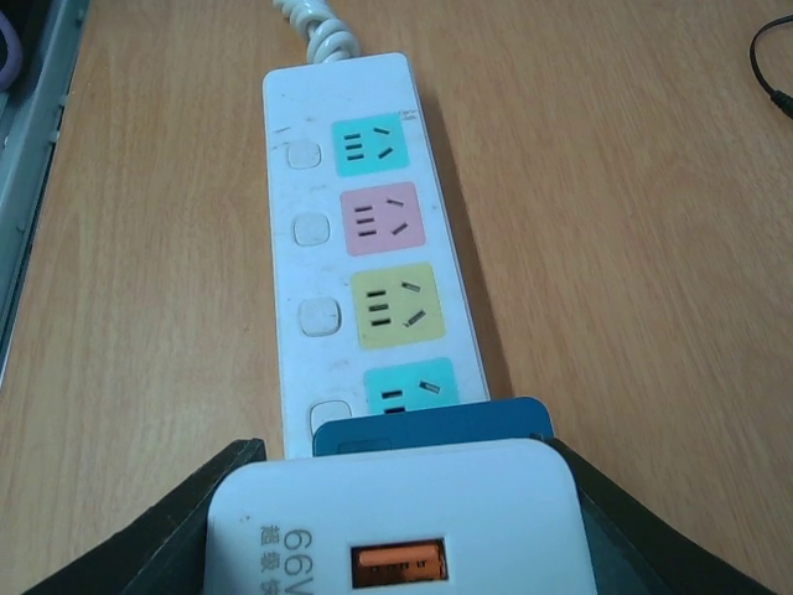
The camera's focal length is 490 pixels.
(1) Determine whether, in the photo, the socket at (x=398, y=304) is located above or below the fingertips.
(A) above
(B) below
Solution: (A)
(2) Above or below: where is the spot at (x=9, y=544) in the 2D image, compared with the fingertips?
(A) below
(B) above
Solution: (A)
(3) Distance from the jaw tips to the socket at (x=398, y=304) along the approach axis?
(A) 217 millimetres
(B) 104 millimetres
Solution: (B)
